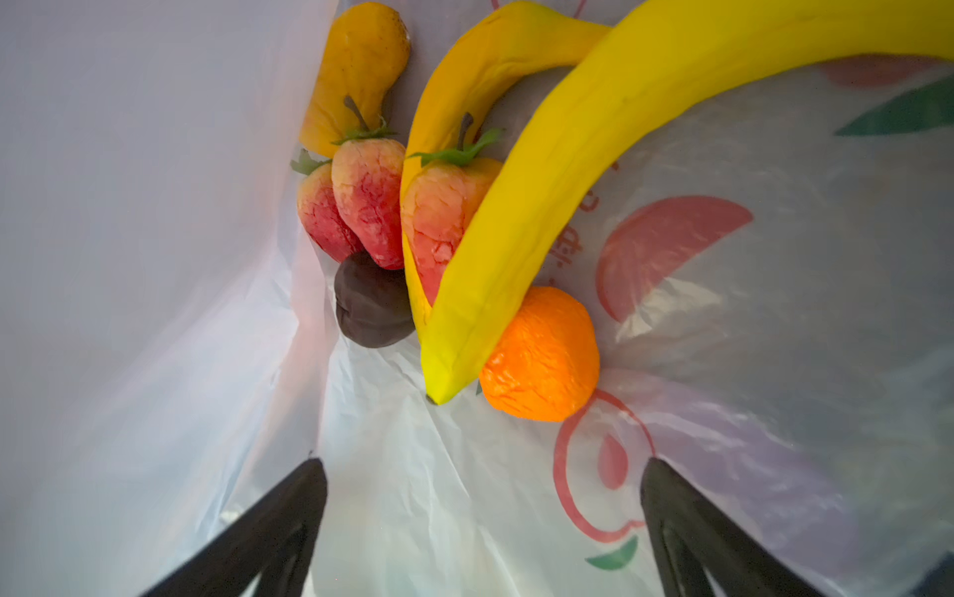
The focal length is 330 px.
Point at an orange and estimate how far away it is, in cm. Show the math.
Position in the image: (541, 356)
Opposite edges: (516, 416), (582, 305)
Span in pixels = √((582 - 516)² + (416 - 305)²) = 129 px
Real span ≈ 5.5 cm
Distance from the camera = focal length · real span / span in pixels = 330 · 5.5 / 129 = 14.1 cm
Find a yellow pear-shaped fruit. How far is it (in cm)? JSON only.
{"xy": [356, 67], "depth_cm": 17.7}
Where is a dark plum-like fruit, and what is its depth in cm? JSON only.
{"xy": [372, 304], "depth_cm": 19.5}
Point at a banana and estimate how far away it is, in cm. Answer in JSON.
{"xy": [567, 181], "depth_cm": 10.9}
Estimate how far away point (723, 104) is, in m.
0.109
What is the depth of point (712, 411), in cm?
11.9
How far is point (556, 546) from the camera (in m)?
0.179
